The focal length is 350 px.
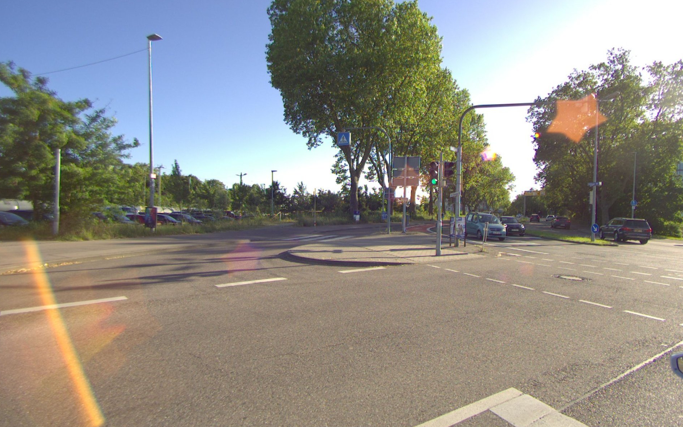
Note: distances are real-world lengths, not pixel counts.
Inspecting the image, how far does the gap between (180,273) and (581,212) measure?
242 ft

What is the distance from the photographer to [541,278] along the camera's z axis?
8.28m

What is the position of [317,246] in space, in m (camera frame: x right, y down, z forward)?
(-0.87, 1.12, 12.69)

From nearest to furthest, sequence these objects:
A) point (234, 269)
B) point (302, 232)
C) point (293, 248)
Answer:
point (234, 269)
point (293, 248)
point (302, 232)

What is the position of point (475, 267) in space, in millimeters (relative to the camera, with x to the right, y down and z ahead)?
(3621, 1411, 9543)

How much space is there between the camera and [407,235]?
63.0ft

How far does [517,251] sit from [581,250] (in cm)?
381

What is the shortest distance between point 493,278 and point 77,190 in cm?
1864

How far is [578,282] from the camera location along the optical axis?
7972mm

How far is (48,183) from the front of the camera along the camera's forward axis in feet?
51.2

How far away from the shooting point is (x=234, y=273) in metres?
8.04

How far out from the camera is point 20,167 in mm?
14771

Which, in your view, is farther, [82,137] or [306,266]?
[82,137]

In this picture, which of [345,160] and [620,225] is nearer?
[620,225]

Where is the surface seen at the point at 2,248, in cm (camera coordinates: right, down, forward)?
(-978, 97, 1029)

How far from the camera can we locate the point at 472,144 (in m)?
65.6

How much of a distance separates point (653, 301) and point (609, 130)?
47848 mm

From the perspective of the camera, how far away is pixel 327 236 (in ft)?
61.8

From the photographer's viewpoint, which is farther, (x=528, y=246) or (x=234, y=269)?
(x=528, y=246)

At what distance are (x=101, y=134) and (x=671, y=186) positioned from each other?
56.2 meters

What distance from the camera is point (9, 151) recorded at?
52.1 ft

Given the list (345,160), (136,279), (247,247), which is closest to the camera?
(136,279)

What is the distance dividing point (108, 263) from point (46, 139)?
1108 cm
